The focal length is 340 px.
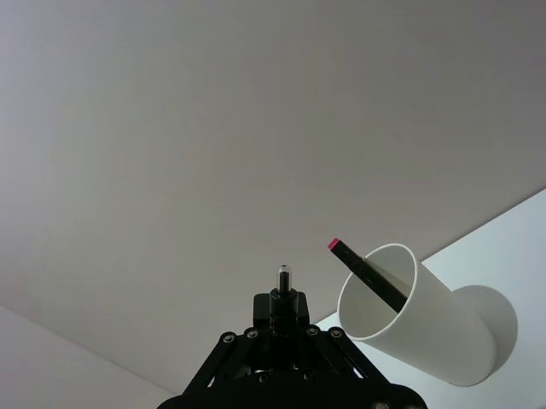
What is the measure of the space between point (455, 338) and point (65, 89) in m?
0.463

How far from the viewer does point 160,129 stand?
1.269 ft

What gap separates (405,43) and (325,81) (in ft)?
0.246

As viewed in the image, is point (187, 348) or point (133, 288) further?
point (187, 348)

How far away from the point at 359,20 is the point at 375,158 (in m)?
0.136

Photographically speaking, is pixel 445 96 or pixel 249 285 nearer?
pixel 445 96

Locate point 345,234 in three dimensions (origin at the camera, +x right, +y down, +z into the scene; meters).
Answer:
(0.095, 0.038, 0.429)

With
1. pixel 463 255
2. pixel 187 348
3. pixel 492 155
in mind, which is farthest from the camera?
pixel 187 348

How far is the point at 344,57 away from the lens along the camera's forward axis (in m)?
0.303

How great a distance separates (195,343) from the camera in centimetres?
67.5

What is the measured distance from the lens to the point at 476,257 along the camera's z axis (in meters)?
0.353

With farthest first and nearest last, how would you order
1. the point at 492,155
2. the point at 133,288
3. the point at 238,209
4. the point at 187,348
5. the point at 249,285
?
the point at 187,348 → the point at 133,288 → the point at 249,285 → the point at 238,209 → the point at 492,155

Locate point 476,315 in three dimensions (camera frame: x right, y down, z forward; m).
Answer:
(0.178, 0.096, 0.289)

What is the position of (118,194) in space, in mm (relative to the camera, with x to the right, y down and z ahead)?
(-213, -14, 464)

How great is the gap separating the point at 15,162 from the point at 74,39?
22.9cm

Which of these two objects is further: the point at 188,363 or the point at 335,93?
the point at 188,363

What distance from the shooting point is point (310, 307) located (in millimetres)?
528

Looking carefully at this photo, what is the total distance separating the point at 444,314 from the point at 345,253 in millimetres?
95

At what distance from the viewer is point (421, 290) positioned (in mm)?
241

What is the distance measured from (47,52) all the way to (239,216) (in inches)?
11.11

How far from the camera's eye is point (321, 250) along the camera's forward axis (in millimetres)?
453

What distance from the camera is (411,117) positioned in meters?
0.324

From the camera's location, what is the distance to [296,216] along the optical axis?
0.426 m
